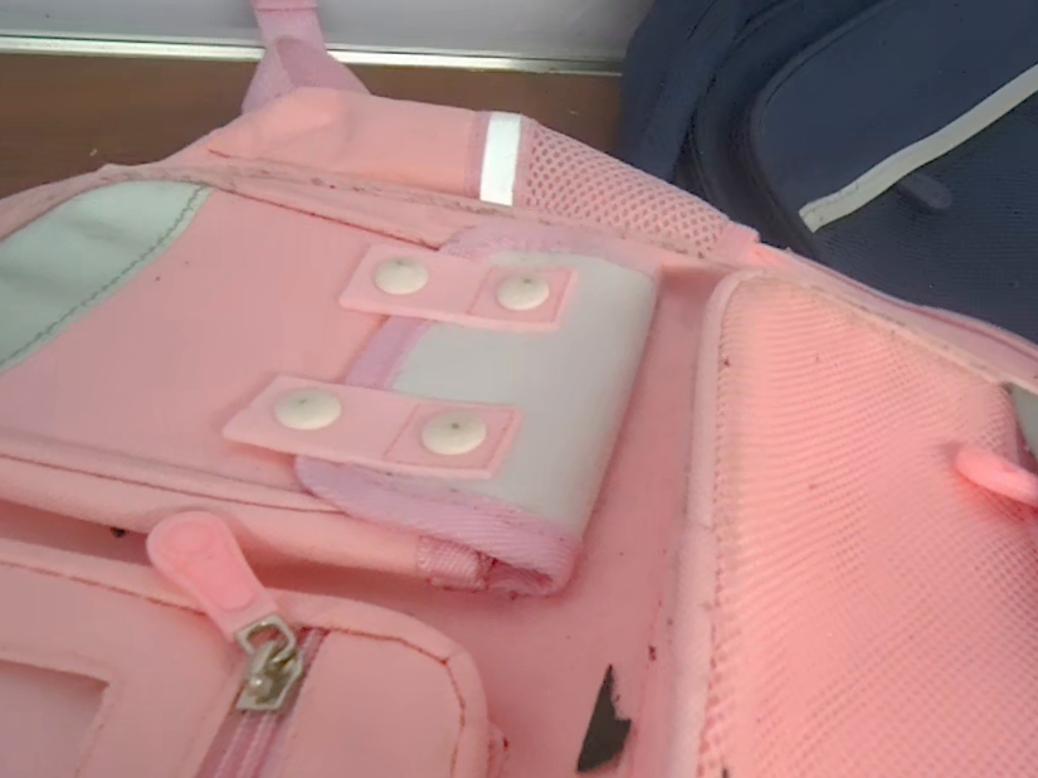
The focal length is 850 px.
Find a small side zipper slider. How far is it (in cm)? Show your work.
Location: (196, 550)
Edges: (174, 514), (285, 703)
Size in the image = sqrt((285 - 174)^2 + (703 - 514)^2) = 219 px
Actual size ≈ 4.2 cm
Depth = focal length * actual size / size in the image = 850 * 4.2 / 219 = 16.3 cm
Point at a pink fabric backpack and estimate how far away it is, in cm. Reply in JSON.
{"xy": [364, 630], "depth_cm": 15.9}
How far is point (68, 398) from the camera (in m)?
0.178
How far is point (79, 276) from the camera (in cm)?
20.0
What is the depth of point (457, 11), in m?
0.392
